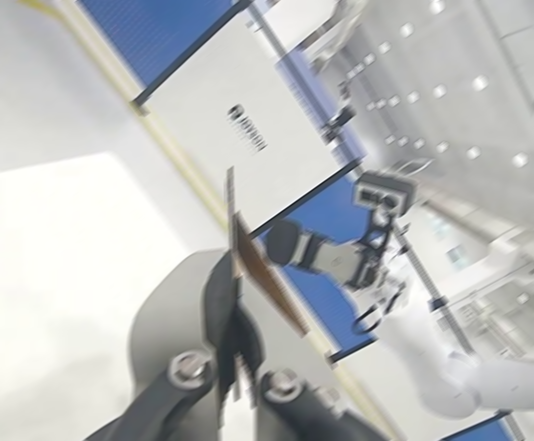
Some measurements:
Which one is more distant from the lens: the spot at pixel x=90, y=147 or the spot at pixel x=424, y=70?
The spot at pixel x=424, y=70
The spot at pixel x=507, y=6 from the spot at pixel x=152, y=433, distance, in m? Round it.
6.6m
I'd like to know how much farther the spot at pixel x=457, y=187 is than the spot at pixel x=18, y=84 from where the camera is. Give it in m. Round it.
5.9m
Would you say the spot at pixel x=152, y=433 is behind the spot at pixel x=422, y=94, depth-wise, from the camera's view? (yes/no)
No
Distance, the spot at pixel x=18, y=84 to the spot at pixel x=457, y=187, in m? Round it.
7.7m
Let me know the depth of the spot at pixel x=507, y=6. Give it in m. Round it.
5.3m
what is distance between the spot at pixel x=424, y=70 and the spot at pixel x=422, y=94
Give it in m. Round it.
0.5m
